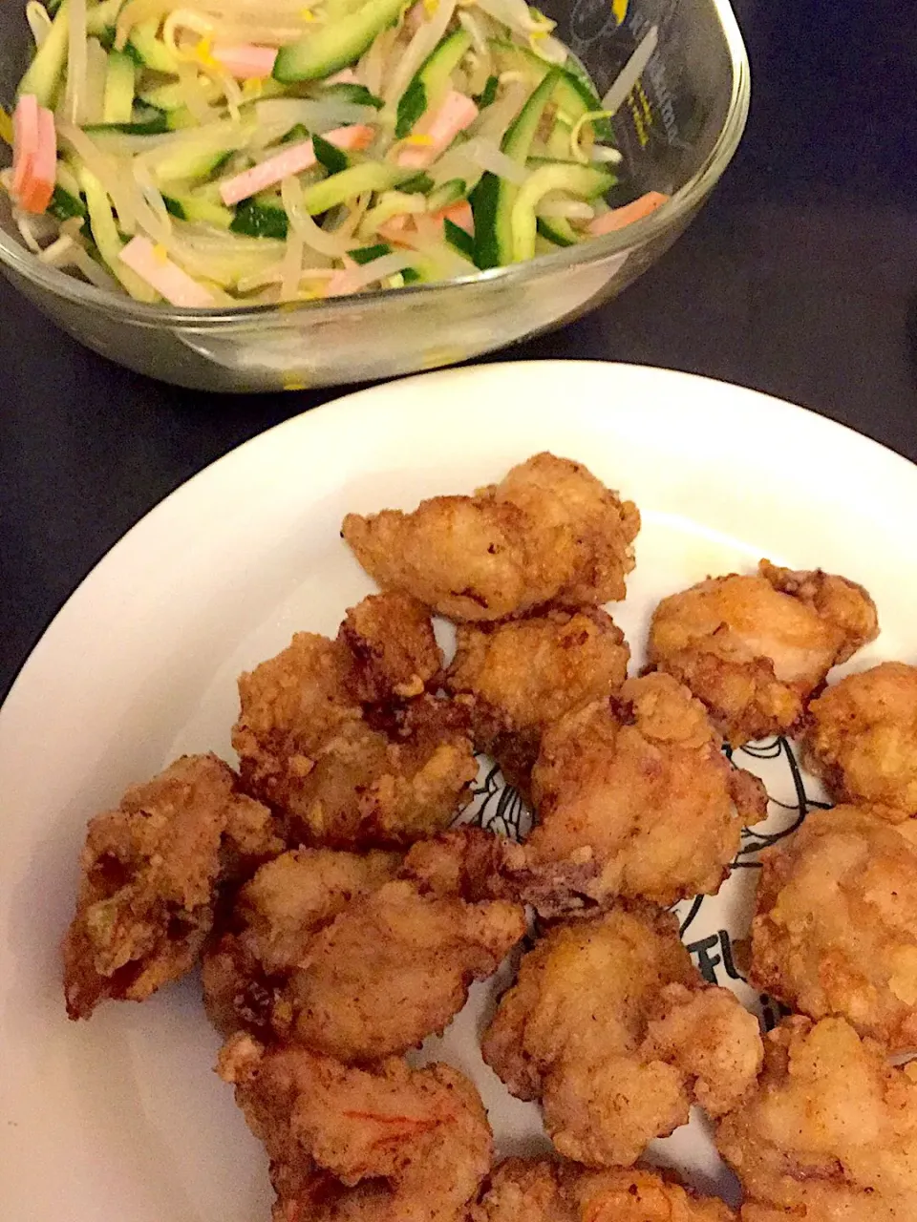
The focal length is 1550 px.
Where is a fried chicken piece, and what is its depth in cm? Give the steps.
Position in the image: (358, 948)
Edge pixels: (204, 987), (522, 909)
Apparent size = sqrt((522 - 204)^2 + (987 - 909)^2) = 327 px
Actual size: about 7.0 cm
Depth = focal length * actual size / apparent size = 1550 * 7.0 / 327 = 33.2 cm
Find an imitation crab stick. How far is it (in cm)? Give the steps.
Position in the image: (290, 162)
Edge pixels: (221, 195), (371, 127)
Apparent size = sqrt((371 - 221)^2 + (195 - 127)^2) = 165 px
Actual size: about 3.9 cm
Depth = focal length * actual size / apparent size = 1550 * 3.9 / 165 = 36.6 cm
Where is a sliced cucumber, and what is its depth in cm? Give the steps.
Position in the image: (501, 190)
Edge pixels: (479, 265), (549, 73)
Apparent size = sqrt((549 - 479)^2 + (265 - 73)^2) = 204 px
Actual size: about 4.9 cm
Depth = focal length * actual size / apparent size = 1550 * 4.9 / 204 = 37.2 cm
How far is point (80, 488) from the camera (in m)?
0.381
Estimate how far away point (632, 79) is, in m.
0.393
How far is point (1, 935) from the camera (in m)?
0.326
